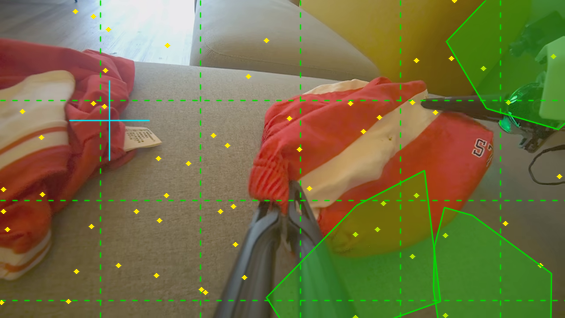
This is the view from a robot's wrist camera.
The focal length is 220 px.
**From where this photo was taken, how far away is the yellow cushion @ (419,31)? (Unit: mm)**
605 mm or so.

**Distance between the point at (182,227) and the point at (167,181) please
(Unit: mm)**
Roughly 41 mm.

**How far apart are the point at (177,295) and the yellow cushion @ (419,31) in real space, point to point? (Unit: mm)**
Best guess: 796 mm.

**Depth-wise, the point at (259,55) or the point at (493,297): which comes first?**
It looks like the point at (493,297) is nearer.

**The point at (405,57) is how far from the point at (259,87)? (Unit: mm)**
About 577 mm apart.

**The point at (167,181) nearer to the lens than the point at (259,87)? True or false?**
true

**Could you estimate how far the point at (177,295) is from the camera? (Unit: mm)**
Its depth is about 119 mm.

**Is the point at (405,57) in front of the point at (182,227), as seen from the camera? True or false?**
false

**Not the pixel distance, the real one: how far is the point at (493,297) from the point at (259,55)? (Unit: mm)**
586 mm or so.

